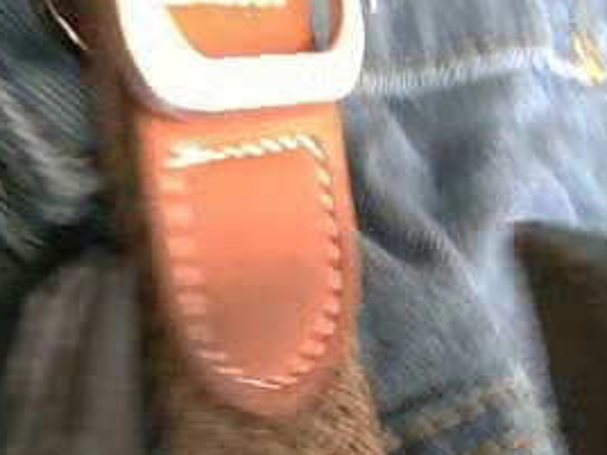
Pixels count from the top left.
<question>Distance from the silver buckle seen at [238, 84] to the spot at pixel [268, 367]? Reply in plain English.</question>
<answer>The silver buckle seen at [238, 84] lies at a distance from the spot at pixel [268, 367] of about 0.031 m.</answer>
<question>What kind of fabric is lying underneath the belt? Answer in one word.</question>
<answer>Denim</answer>
<question>The spot at pixel [55, 293] and the spot at pixel [370, 118]: which of them is farther from the lens? Reply in plain English.</question>
<answer>Between the spot at pixel [55, 293] and the spot at pixel [370, 118], the one lying at greater depth is the spot at pixel [370, 118].</answer>
<question>For the spot at pixel [435, 413] and the silver buckle seen at [238, 84], which is farther from the camera? Reply in plain English.</question>
<answer>As for the spot at pixel [435, 413] and the silver buckle seen at [238, 84], the farther away is the spot at pixel [435, 413].</answer>
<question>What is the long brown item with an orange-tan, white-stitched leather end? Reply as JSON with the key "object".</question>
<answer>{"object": "belt"}</answer>
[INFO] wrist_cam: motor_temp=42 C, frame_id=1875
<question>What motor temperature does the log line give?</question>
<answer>42 C</answer>
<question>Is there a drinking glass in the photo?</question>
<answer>No, there isn't one.</answer>
